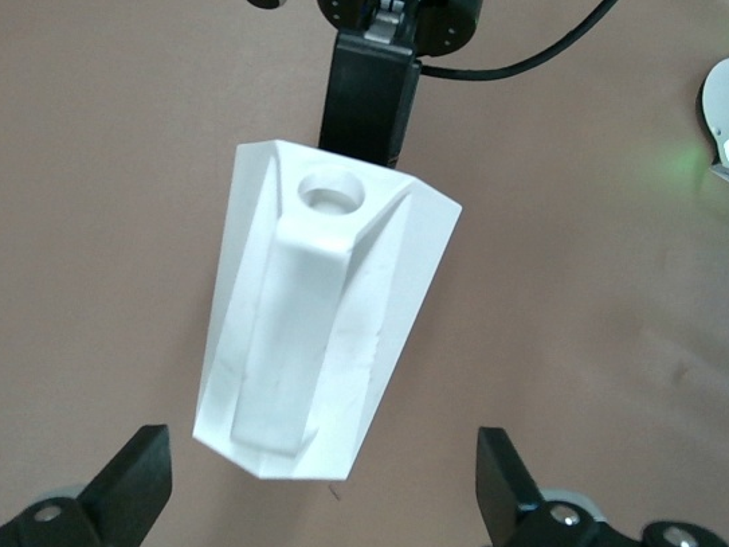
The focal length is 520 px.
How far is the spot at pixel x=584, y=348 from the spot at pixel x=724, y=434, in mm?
227 mm
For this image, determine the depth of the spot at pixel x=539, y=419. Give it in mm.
607 mm
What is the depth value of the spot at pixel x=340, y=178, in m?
0.171 m
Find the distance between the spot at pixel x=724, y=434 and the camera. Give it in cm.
66.6 cm
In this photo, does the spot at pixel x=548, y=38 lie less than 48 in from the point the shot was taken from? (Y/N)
Y
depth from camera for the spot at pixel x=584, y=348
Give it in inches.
24.7 in
